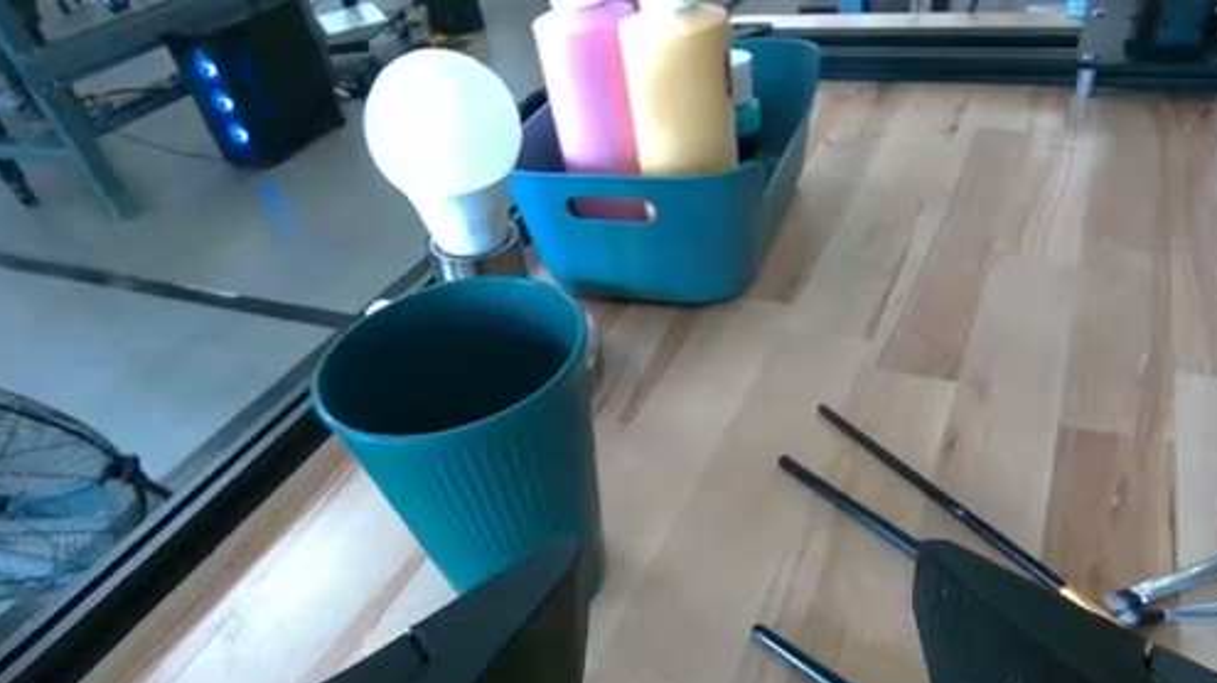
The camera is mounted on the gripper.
Prompt: Suppose the white light bulb and the yellow bottle at x=674, y=38 swapped spots. In the image, which side of the white light bulb would the yellow bottle at x=674, y=38 then be on: right or left?
Response: left

Prompt: Drawing a vertical divider line midway between the yellow bottle at x=674, y=38 and the white light bulb, which side of it is the yellow bottle at x=674, y=38 on, left or right?
Response: right

Prompt: Reading the image from its top edge downward, does the dark teal cup come before the white light bulb?
Response: no

